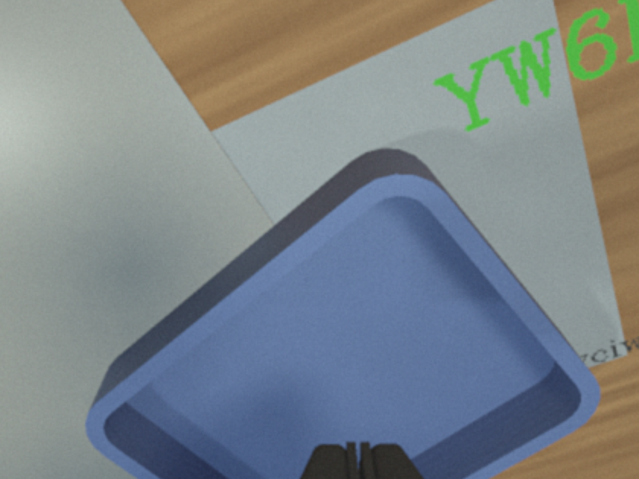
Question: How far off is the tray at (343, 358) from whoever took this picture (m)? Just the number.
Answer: 0.180

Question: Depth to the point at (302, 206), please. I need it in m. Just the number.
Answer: 0.158

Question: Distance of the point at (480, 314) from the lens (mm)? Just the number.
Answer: 175

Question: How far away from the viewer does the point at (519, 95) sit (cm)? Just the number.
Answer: 15.2

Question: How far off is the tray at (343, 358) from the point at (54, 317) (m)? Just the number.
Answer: 0.091

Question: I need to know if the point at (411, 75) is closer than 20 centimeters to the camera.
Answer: Yes.

